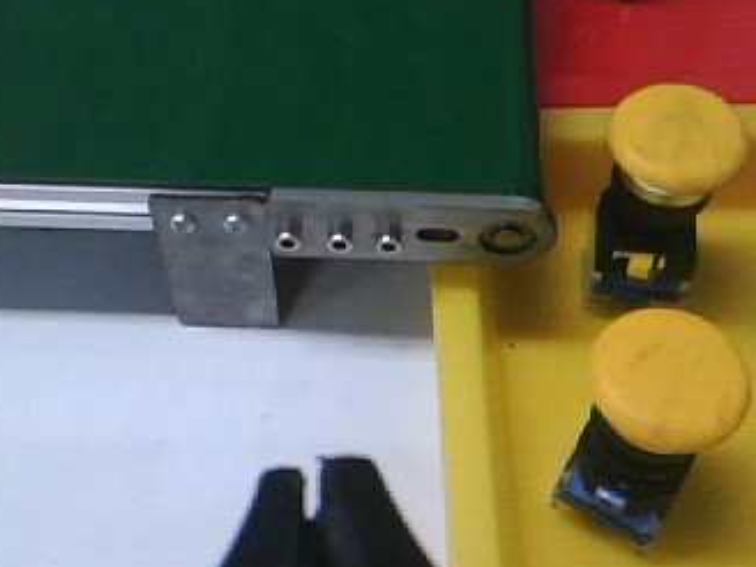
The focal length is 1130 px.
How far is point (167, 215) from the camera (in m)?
0.324
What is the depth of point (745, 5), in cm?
44.9
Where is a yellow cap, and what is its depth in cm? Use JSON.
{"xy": [671, 383], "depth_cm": 27.1}
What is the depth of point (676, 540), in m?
0.326
